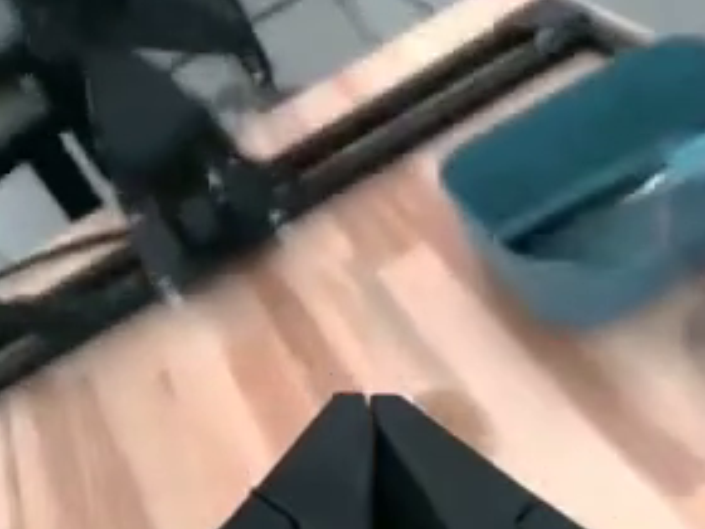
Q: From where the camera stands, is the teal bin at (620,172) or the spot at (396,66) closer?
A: teal bin at (620,172)
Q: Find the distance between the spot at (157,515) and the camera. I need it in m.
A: 0.530
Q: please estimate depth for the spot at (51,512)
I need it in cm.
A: 56.1
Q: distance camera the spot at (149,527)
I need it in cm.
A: 52.5
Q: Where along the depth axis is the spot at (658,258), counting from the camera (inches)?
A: 19.4
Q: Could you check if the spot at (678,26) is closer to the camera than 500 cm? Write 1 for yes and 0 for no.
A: 1
